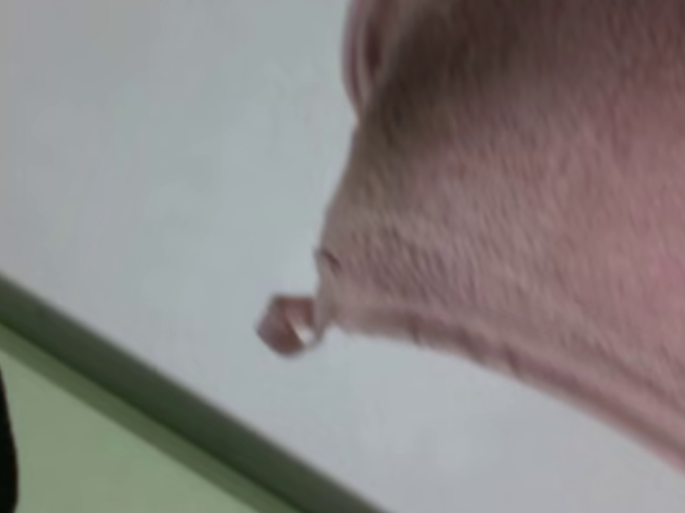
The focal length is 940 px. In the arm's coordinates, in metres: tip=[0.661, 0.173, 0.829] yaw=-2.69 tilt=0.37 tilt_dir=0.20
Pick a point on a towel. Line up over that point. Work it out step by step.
Towel: pixel (603, 118)
Where the gripper would land: (510, 221)
Gap right in the image ≈ 0.017 m
Gap up in the image ≈ 0.024 m
Image right, in the arm's axes = (cos(yaw), sin(yaw)) = (cos(-2.69), sin(-2.69)) = (-0.900, -0.436)
Image up, in the arm's axes = (-sin(yaw), cos(yaw)) = (0.436, -0.900)
Move = gap right × image right + gap up × image up = 0.017 × (-0.900, -0.436) + 0.024 × (0.436, -0.900) = (-0.005, -0.029) m
New position = tip + move = (0.661, 0.173) + (-0.005, -0.029) = (0.656, 0.144) m
Distance to move = √((-0.005)² + (-0.029)²) = 0.029 m
Lined up before the move (within 0.02 m)? 0.029 ≥ 0.02, so no
